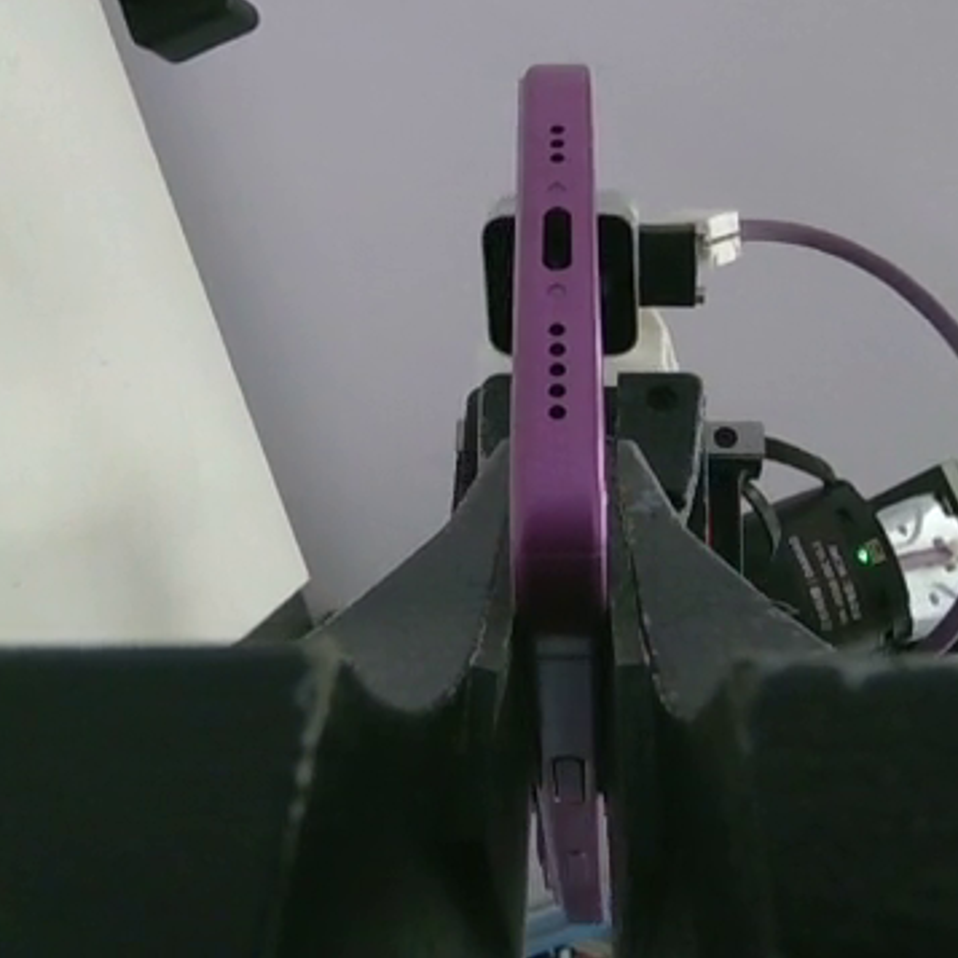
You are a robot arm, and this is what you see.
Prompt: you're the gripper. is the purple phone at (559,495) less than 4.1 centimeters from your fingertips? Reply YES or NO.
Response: NO

